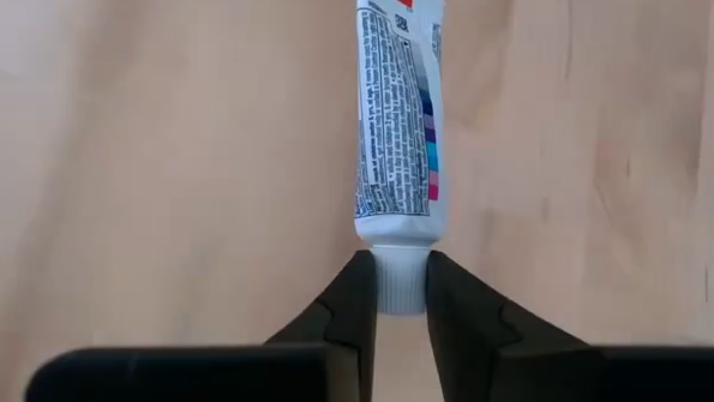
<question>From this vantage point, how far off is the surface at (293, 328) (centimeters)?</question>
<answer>Approx. 6.5 cm</answer>
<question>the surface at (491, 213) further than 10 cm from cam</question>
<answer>Yes</answer>
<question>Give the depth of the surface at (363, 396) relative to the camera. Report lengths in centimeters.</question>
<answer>Approx. 7.2 cm</answer>
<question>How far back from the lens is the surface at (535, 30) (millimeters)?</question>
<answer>Approx. 175 mm</answer>
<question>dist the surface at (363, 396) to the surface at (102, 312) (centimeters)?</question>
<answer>Approx. 13.5 cm</answer>
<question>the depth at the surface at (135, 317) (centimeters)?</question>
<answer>Approx. 15.8 cm</answer>
